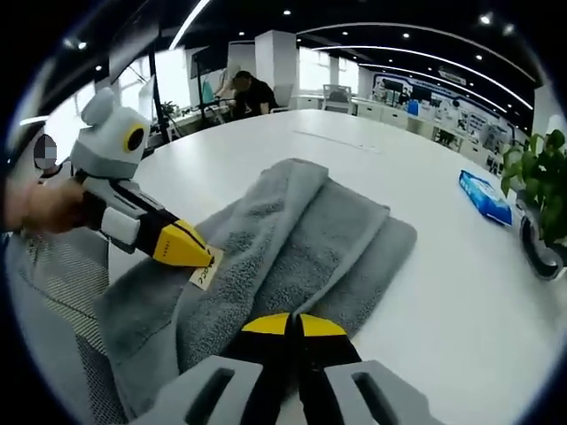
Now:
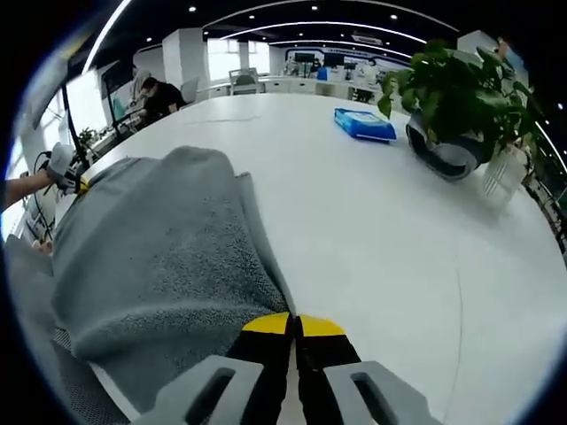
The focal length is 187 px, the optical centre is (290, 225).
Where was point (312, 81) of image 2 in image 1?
[403, 114]
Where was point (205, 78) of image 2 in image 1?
[296, 85]
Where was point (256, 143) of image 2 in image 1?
[408, 197]
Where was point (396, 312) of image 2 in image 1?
out of view
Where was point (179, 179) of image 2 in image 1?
[350, 230]
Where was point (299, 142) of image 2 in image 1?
[447, 211]
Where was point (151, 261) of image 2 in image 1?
hidden
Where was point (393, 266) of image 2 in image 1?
out of view
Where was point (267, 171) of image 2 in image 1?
[436, 247]
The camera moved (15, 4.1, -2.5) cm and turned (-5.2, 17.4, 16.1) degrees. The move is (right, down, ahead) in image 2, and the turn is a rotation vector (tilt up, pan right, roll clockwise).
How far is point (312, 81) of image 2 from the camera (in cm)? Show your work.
Match in image 1: (403, 114)
Lens distortion: too large to triangulate
Estimated depth ≈ 203.4 cm
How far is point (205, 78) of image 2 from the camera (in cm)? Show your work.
Match in image 1: (296, 85)
Lens distortion: too large to triangulate
Estimated depth ≈ 319.2 cm
